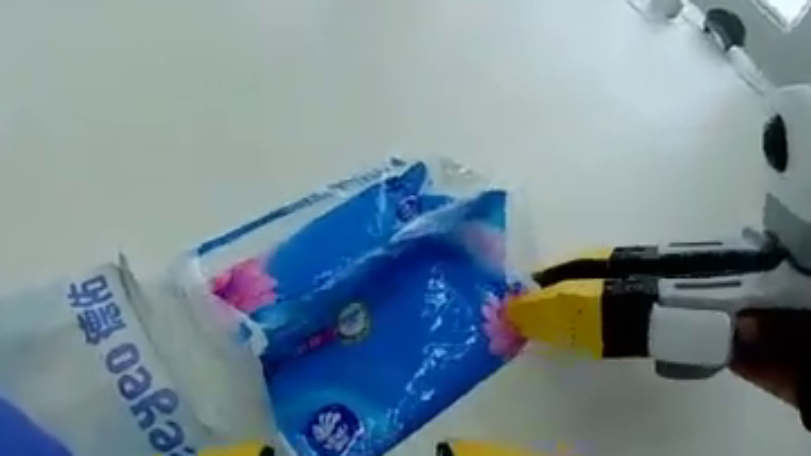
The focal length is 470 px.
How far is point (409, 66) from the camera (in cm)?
31.2
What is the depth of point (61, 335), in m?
0.136
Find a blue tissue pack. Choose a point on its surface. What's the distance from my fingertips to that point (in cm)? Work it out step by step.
Where the fingertips would meet: pixel (347, 419), depth ≈ 12.4 cm
Blue tissue pack: pixel (374, 308), depth ≈ 18.1 cm
Ahead = object depth - fingertip depth = 18.1 - 12.4 = 5.7 cm
Right of the fingertips ≈ 0.9 cm
Down from the fingertips ≈ -2.3 cm
Distance = √(ahead² + right² + down²) = √(5.7² + 0.9² + (-2.3)²) = 6.2 cm
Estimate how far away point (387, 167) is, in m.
0.240
